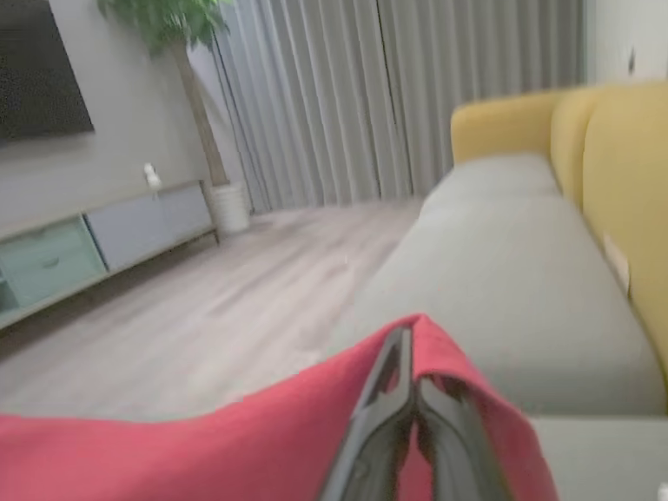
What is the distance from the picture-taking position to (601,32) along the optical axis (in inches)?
96.43

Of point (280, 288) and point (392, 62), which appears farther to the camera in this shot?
point (392, 62)

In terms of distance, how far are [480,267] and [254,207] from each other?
3815 millimetres

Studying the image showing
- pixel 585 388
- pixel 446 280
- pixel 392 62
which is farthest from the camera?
pixel 392 62

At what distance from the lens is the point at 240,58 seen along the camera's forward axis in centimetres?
409.7

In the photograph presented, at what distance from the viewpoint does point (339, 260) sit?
2.408 metres

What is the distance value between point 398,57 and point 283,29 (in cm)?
99.4

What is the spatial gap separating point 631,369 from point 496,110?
7.908ft

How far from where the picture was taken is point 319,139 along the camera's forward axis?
406.9 centimetres

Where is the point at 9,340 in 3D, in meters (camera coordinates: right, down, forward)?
(-1.547, 0.444, 2.266)

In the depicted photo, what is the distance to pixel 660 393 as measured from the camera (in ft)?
1.683

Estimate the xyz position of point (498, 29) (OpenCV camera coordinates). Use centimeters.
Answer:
(124.8, -168.2, 328.4)

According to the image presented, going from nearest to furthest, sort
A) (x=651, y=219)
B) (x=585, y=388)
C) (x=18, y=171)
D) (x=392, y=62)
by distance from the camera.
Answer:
(x=585, y=388), (x=651, y=219), (x=18, y=171), (x=392, y=62)

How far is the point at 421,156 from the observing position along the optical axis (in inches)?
149.03

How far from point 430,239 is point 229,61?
355.7 centimetres

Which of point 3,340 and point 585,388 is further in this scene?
point 3,340

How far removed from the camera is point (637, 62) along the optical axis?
174.7 centimetres

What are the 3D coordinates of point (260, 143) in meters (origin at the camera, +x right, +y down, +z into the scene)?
(-0.658, -0.975, 4.288)

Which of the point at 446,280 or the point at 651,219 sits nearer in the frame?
the point at 651,219

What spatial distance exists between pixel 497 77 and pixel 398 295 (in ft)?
10.340

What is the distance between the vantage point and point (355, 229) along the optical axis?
3072 millimetres

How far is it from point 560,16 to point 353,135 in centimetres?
185.5

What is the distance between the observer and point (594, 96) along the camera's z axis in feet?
4.547
